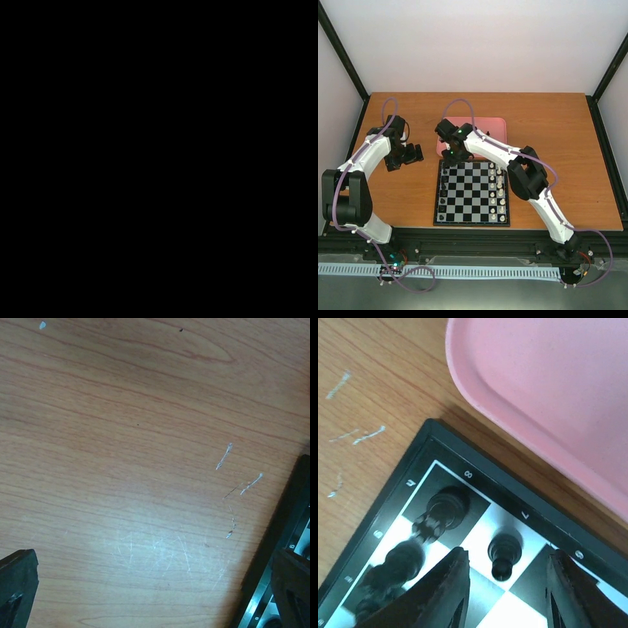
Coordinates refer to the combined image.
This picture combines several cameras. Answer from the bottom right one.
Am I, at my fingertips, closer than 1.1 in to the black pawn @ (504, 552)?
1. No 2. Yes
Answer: 2
